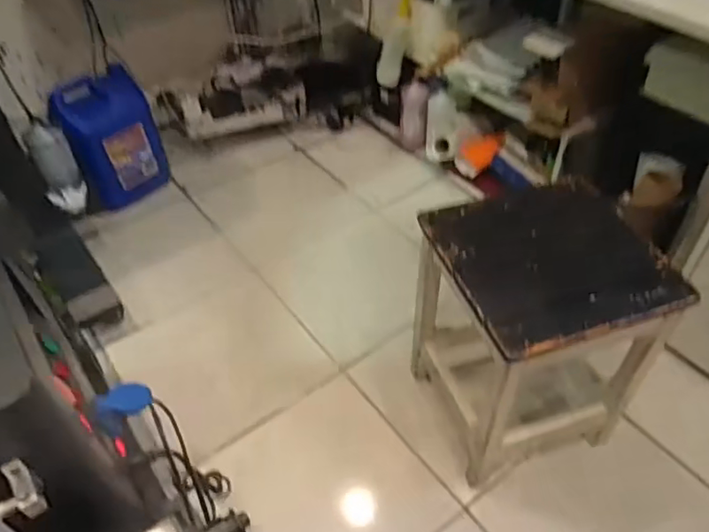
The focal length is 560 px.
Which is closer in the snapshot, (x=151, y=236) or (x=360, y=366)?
(x=360, y=366)

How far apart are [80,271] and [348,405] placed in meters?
0.756

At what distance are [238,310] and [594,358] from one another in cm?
82.8

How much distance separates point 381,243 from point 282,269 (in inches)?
10.95

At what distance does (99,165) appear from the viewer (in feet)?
4.989

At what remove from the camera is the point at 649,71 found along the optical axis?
46.91 inches

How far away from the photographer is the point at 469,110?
1.652m

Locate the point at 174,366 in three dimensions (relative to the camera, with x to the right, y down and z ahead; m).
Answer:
(-0.394, 0.224, 1.266)

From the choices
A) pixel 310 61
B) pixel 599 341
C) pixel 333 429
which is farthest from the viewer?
pixel 310 61

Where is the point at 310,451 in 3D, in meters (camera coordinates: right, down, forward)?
(-0.086, 0.372, 1.113)

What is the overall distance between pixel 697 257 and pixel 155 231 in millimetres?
1336

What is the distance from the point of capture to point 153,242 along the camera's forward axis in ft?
5.139

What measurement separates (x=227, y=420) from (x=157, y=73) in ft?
3.685

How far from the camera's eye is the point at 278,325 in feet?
4.409

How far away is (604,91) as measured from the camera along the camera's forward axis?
1296 mm

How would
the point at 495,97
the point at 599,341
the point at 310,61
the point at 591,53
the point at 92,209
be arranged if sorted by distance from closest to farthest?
1. the point at 599,341
2. the point at 591,53
3. the point at 495,97
4. the point at 92,209
5. the point at 310,61

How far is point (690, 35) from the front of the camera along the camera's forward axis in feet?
3.525

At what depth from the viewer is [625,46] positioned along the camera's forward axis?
1204 millimetres

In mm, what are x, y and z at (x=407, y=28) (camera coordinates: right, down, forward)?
(148, -640, 1534)

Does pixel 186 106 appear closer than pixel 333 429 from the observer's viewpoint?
No

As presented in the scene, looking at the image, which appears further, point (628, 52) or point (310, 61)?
point (310, 61)

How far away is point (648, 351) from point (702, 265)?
1.019 feet

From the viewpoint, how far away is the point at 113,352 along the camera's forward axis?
1.276m
